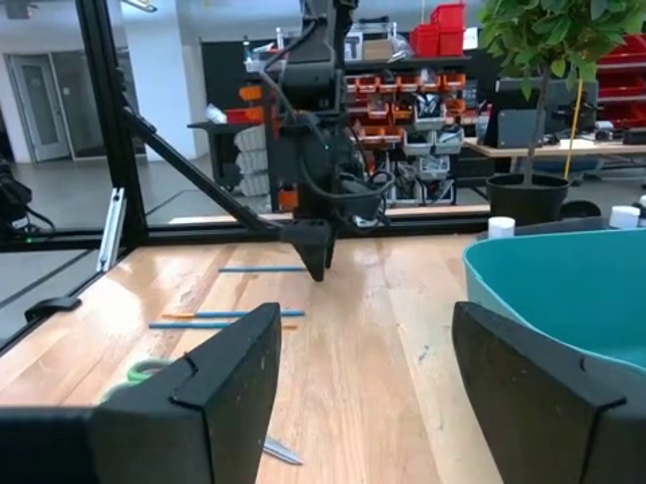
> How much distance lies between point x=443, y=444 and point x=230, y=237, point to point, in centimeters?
Approximately 53.2 centimeters.
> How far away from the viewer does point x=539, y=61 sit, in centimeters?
Approximately 58.0 centimeters.
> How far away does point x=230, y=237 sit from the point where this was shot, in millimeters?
Approximately 754 millimeters.
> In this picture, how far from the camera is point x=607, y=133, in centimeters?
Approximately 227.1 centimeters.
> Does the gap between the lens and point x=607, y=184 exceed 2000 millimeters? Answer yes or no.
Yes.
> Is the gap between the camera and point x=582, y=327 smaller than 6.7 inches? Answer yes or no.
No.
